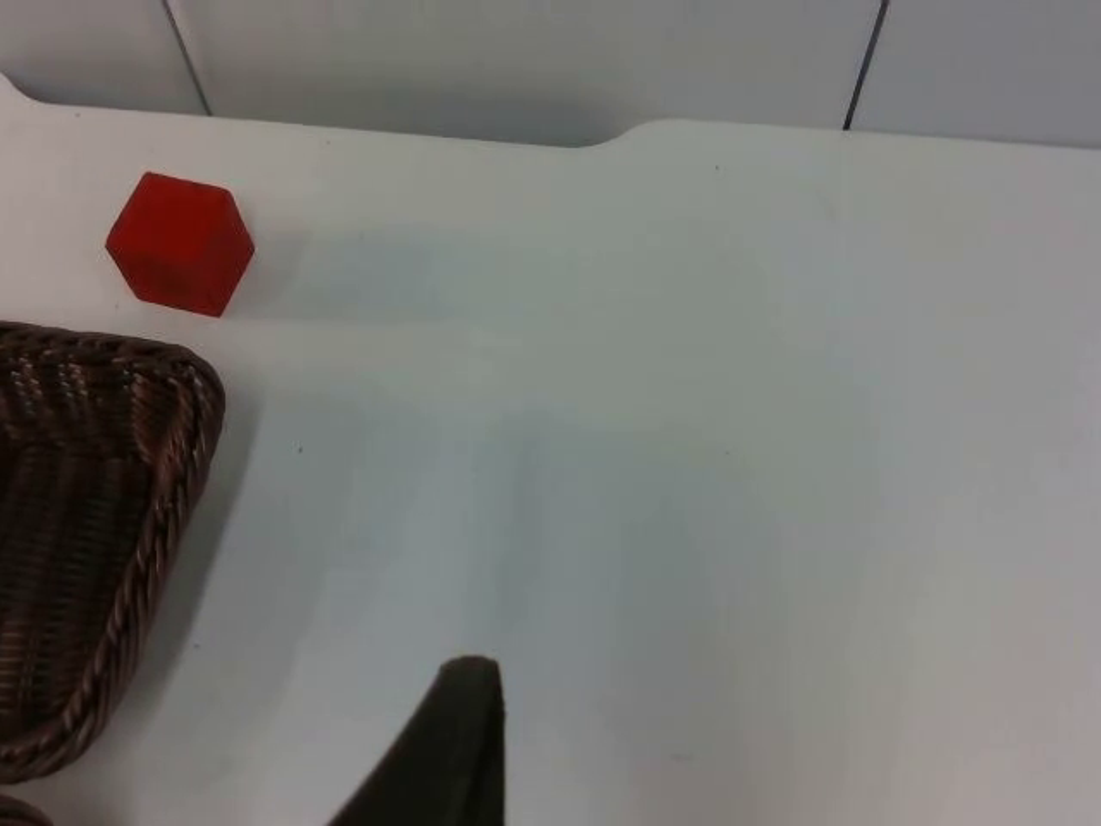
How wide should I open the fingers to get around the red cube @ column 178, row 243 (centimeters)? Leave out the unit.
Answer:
7.1
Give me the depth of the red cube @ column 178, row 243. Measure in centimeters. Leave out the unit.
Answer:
52.9
